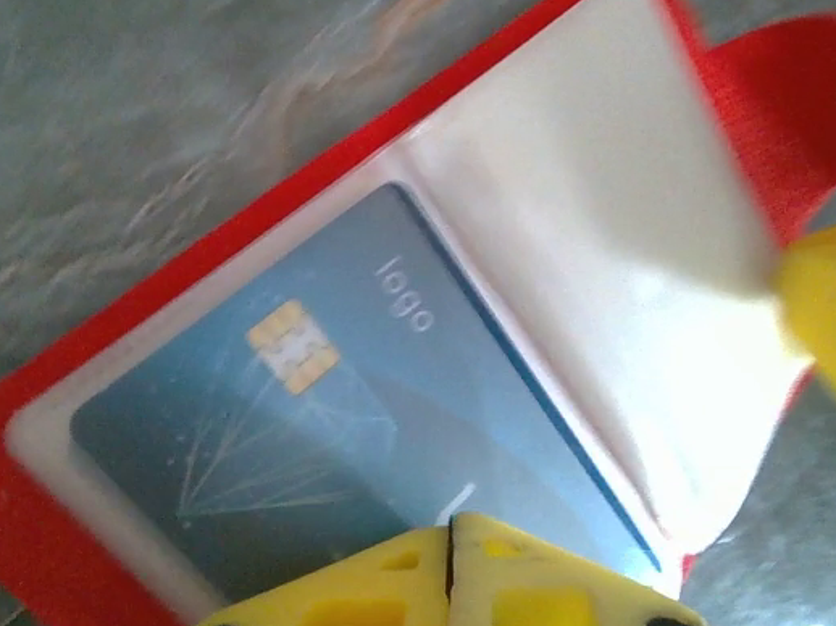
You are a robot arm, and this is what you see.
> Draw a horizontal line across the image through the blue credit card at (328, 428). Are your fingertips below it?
yes
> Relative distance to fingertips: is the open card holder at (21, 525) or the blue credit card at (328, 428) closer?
the blue credit card
